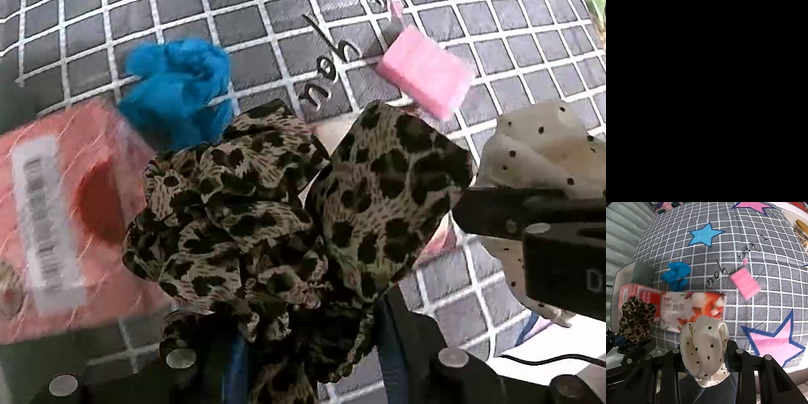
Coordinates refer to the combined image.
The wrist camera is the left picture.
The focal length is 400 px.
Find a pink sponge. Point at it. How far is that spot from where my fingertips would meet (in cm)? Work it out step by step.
Where the fingertips would meet: at (314, 287), depth ≈ 13.1 cm
Pink sponge: at (423, 70), depth ≈ 28.5 cm
Ahead = object depth - fingertip depth = 28.5 - 13.1 = 15.4 cm
Right of the fingertips ≈ 8.2 cm
Down from the fingertips ≈ -11.9 cm
Total distance = √(ahead² + right² + down²) = √(15.4² + 8.2² + (-11.9)²) = 21.1 cm
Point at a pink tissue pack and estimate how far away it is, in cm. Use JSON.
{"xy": [46, 234], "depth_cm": 11.4}
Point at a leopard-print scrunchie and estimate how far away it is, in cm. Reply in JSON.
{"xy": [287, 214], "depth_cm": 9.2}
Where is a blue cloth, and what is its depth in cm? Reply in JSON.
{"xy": [179, 87], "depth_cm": 22.8}
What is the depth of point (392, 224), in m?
0.089
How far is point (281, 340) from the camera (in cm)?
9.2
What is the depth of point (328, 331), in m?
0.096
